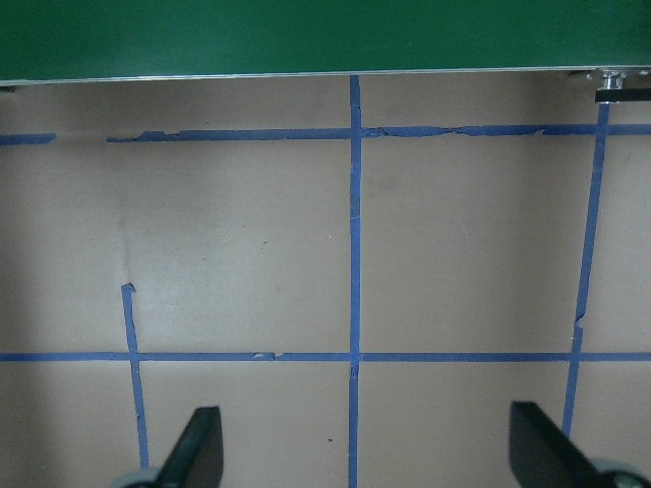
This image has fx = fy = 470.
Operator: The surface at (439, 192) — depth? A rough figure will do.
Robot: 48cm
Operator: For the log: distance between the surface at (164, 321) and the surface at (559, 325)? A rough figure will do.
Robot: 43cm
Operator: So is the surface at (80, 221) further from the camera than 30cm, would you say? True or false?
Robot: True
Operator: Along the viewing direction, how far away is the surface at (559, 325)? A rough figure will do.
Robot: 50cm
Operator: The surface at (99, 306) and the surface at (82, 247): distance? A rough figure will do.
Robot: 7cm
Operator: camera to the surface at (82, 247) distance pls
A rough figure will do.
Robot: 50cm
